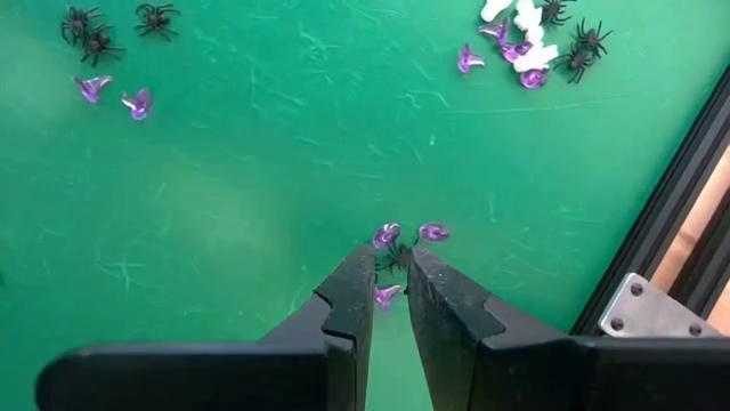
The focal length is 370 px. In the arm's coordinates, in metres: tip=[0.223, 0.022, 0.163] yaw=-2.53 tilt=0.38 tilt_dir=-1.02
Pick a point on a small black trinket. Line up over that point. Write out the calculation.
Small black trinket: pixel (396, 257)
Spot straight below the gripper: (369, 233)
Error right in the picture ≈ 0.021 m
Error up in the picture ≈ -0.019 m
Picture right, in the arm's axes = (cos(yaw), sin(yaw)) = (cos(-2.53), sin(-2.53)) = (-0.819, -0.574)
Picture up, in the arm's axes = (-sin(yaw), cos(yaw)) = (0.574, -0.819)
Move = error right × picture right + error up × picture up = 0.021 × (-0.819, -0.574) + (-0.019) × (0.574, -0.819) = (-0.028, 0.004) m
Target = tip + move = (0.223, 0.022) + (-0.028, 0.004) = (0.195, 0.026) m
Distance to move = √((-0.028)² + 0.004²) = 0.028 m
Lined up before moving (within 0.02 m)? 0.028 ≥ 0.02, so no
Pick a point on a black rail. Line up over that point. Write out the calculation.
Black rail: pixel (673, 217)
Spot straight below the gripper: (369, 233)
Error right in the picture ≈ 0.243 m
Error up in the picture ≈ 0.012 m
Picture right, in the arm's axes = (cos(yaw), sin(yaw)) = (cos(-2.53), sin(-2.53)) = (-0.819, -0.574)
Picture up, in the arm's axes = (-sin(yaw), cos(yaw)) = (0.574, -0.819)
Move = error right × picture right + error up × picture up = 0.243 × (-0.819, -0.574) + 0.012 × (0.574, -0.819) = (-0.192, -0.149) m
Target = tip + move = (0.223, 0.022) + (-0.192, -0.149) = (0.031, -0.127) m
Distance to move = √((-0.192)² + (-0.149)²) = 0.243 m
Lined up before moving (within 0.02 m)? 0.243 ≥ 0.02, so no
